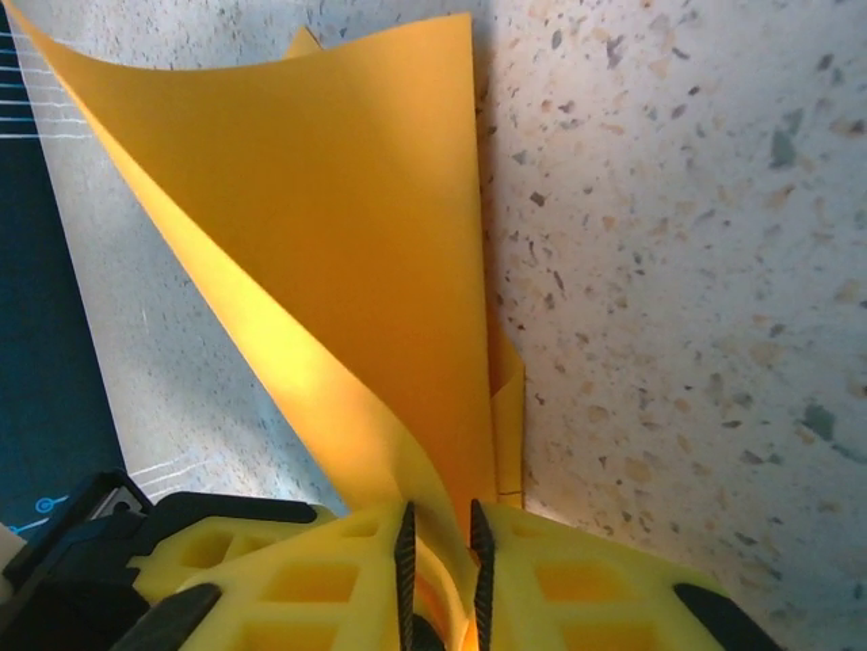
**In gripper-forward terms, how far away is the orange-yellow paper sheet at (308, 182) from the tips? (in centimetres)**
Approx. 2.0 centimeters.

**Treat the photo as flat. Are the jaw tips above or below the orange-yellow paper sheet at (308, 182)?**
Below.

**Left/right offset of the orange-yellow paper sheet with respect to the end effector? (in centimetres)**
Left 2.2 centimeters.

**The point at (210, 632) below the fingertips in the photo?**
Yes.

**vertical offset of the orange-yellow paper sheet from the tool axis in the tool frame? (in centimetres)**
Up 5.6 centimeters.

